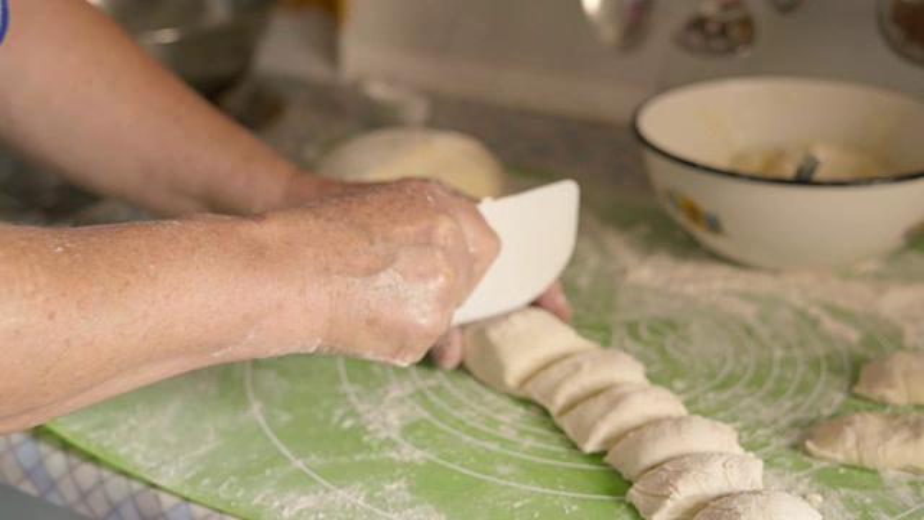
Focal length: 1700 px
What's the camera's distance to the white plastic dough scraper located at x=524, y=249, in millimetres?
The white plastic dough scraper located at x=524, y=249 has a depth from the camera of 995 millimetres.
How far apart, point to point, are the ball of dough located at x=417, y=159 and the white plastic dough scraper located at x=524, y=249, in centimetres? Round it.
Straight-line distance, the ball of dough located at x=417, y=159 to the white plastic dough scraper located at x=524, y=249: 21 centimetres.
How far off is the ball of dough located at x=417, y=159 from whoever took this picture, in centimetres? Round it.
In camera coordinates, the ball of dough located at x=417, y=159 has a depth of 118 centimetres.
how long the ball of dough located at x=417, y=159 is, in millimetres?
The physical length of the ball of dough located at x=417, y=159 comes to roughly 124 millimetres.
